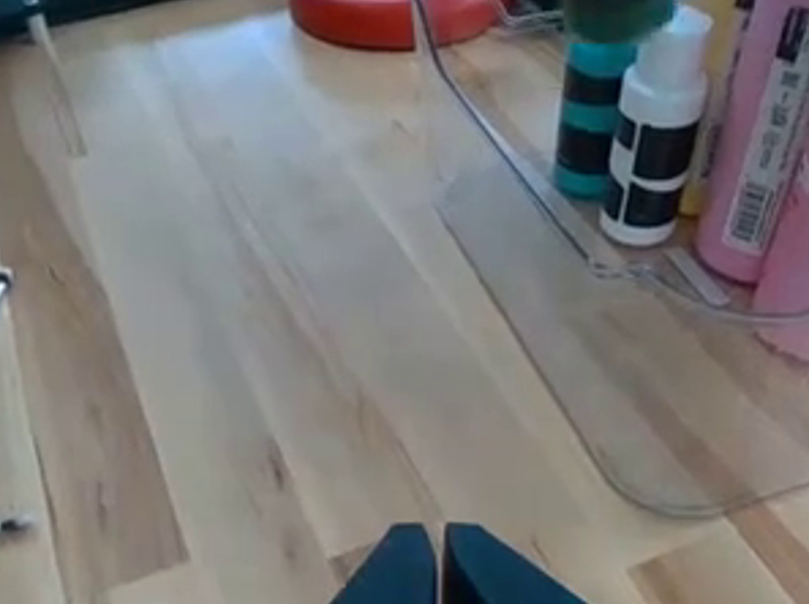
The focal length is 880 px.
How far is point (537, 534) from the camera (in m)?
0.31
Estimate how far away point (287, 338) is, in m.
0.38
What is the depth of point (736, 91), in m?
0.35
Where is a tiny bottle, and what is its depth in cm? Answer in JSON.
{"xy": [663, 93], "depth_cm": 35.7}
